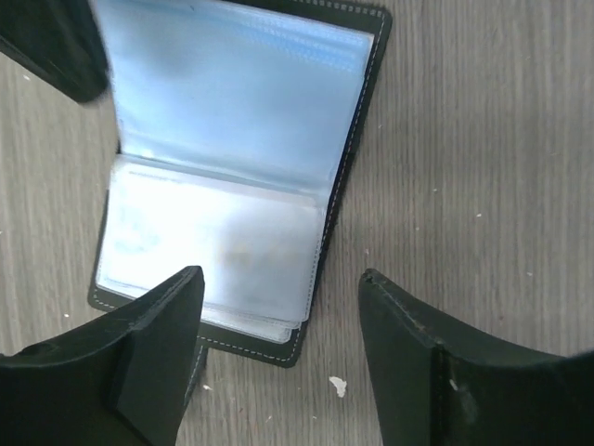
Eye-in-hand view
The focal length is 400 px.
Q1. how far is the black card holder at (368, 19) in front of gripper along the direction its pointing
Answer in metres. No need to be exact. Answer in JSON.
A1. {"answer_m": 0.09}

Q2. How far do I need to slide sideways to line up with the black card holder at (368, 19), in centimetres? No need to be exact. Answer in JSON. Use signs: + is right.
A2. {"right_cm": 4}

